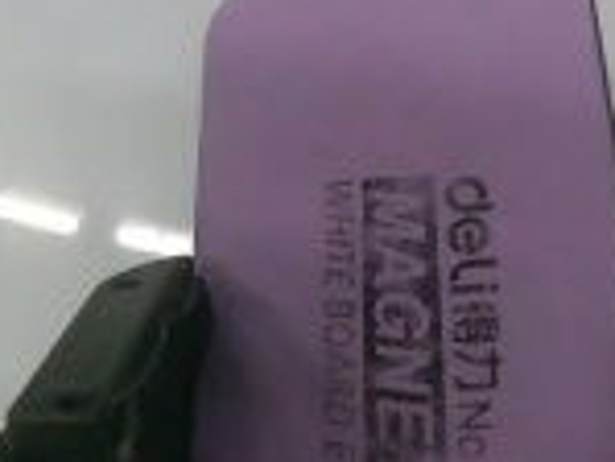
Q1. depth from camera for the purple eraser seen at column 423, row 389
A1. 84 mm

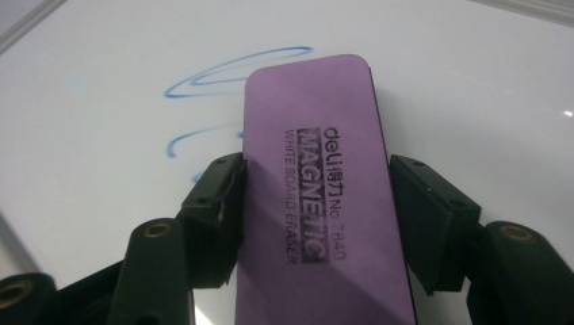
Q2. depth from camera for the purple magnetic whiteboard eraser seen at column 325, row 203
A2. 83 mm

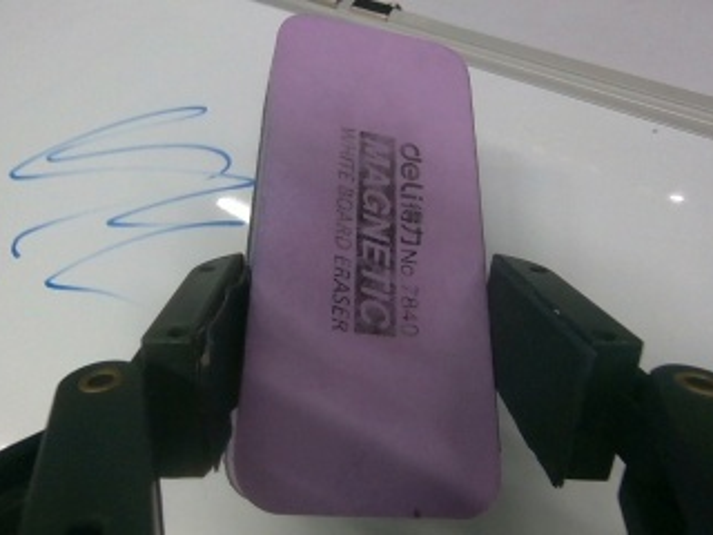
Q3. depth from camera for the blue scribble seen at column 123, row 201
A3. 178 mm

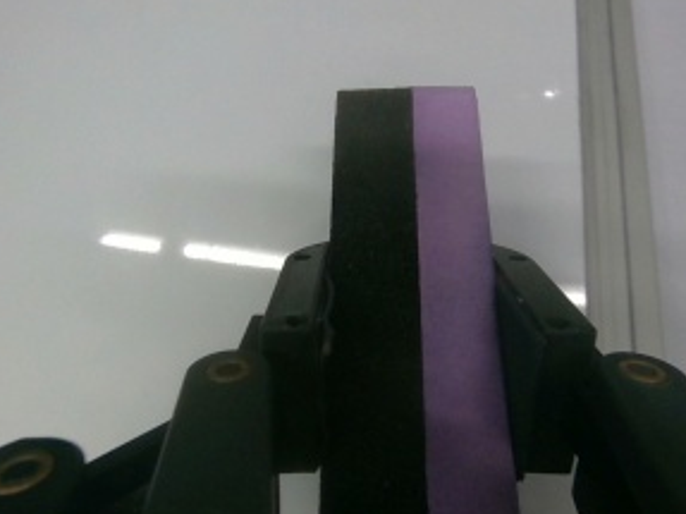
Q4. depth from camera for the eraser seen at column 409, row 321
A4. 89 mm

